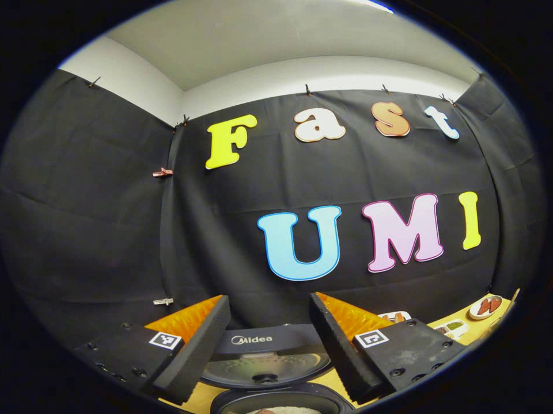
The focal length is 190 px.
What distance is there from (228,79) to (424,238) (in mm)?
1757

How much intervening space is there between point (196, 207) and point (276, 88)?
37.79 inches

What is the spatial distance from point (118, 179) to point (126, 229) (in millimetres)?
252

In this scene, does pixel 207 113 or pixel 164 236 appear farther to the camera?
pixel 207 113

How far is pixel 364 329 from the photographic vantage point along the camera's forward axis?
72mm

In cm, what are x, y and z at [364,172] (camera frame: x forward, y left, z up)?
(66.8, -35.3, 15.9)

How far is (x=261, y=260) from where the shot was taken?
65.7cm

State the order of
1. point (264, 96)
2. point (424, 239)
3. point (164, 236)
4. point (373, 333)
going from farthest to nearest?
point (264, 96) > point (164, 236) > point (424, 239) > point (373, 333)

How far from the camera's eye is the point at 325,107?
811 millimetres

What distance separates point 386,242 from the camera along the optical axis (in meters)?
0.565

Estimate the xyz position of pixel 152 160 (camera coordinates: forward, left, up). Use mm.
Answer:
(782, 649, 283)

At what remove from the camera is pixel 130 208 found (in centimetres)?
60.8

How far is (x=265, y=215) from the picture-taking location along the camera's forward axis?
2.329ft

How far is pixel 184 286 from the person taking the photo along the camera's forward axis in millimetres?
679

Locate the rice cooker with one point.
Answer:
(268, 368)

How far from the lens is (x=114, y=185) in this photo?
0.538 meters

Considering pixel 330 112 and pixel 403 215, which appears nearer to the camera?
pixel 403 215

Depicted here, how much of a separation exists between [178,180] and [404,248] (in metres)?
1.080
